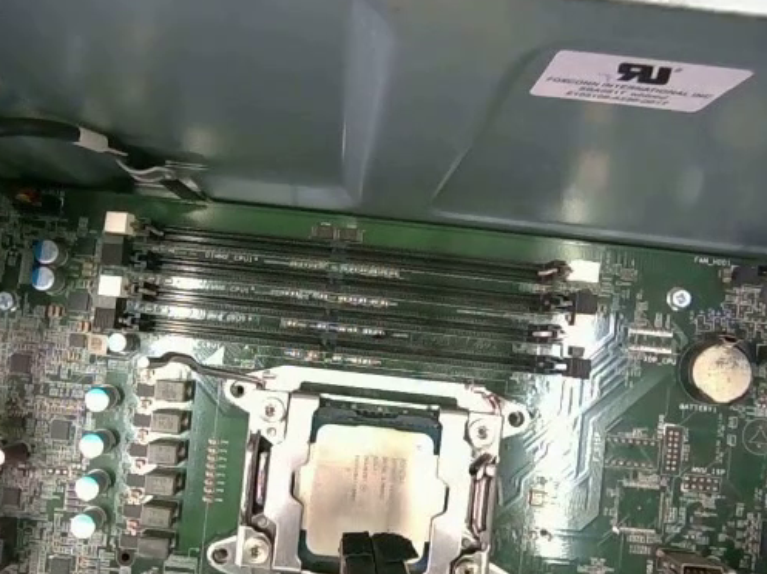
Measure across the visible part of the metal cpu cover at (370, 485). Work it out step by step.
Actual span ≈ 8.2 cm
Opposite edges: (246, 473), (495, 498)
Apparent span = √((495 - 246)² + (498 - 473)²) = 250 px
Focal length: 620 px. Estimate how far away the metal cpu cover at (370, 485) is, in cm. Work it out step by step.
Distance from the camera = focal length · actual span / apparent span = 620 · 8.2 / 250 = 20.3 cm
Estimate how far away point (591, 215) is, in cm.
18.5
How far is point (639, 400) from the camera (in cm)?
20.8
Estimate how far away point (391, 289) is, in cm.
20.7
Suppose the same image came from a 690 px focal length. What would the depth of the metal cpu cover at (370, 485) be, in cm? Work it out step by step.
Distance from the camera = focal length · actual span / apparent span = 690 · 8.2 / 250 = 22.6 cm
